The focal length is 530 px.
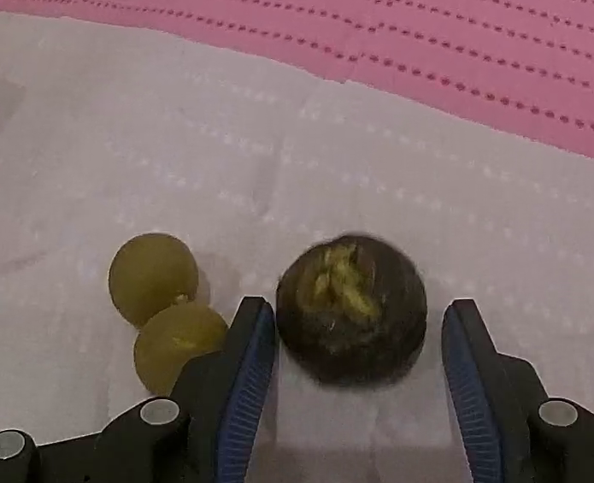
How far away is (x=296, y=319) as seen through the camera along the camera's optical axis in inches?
4.57

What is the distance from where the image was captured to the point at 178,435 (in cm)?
7.8

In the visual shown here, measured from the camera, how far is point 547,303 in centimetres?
12.7

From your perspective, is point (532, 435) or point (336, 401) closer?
point (532, 435)

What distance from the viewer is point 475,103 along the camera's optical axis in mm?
166

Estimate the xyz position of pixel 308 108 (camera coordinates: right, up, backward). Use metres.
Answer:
(0.003, 0.044, -0.173)

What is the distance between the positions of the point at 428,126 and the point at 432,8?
0.218 feet

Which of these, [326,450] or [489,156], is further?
[489,156]

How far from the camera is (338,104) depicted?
6.78 inches

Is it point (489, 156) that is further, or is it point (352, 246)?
point (489, 156)

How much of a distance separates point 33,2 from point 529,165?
26.4cm

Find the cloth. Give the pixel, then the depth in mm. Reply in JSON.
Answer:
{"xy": [524, 213], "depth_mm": 142}

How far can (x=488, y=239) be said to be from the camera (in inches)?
5.48

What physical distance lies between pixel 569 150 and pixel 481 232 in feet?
0.15

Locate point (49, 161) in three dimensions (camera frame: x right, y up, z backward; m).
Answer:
(-0.092, 0.027, -0.178)

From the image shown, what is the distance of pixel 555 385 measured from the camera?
0.379 feet

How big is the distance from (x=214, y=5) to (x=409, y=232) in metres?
0.14

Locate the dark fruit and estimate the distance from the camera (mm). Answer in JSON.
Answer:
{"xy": [350, 310], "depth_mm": 112}

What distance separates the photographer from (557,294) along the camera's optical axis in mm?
128
